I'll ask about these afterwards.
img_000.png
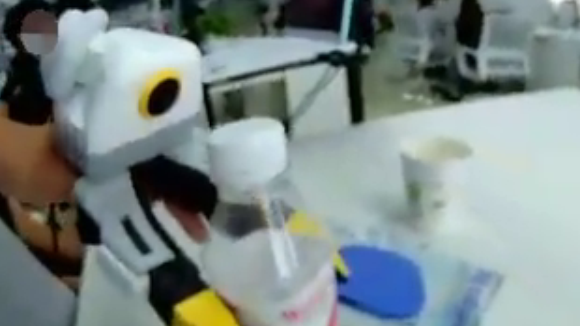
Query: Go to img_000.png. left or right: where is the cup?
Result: right
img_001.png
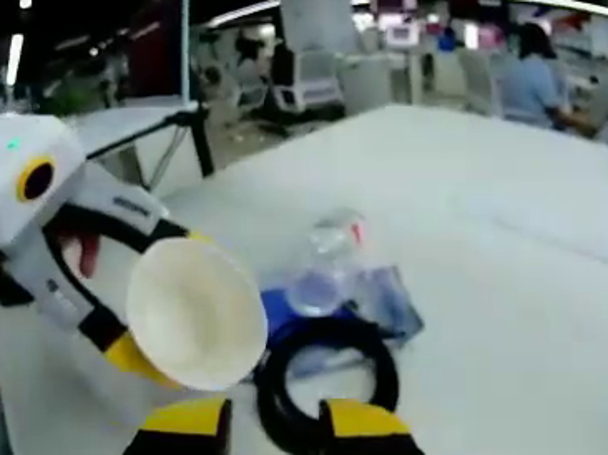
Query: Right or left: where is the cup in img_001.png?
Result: left
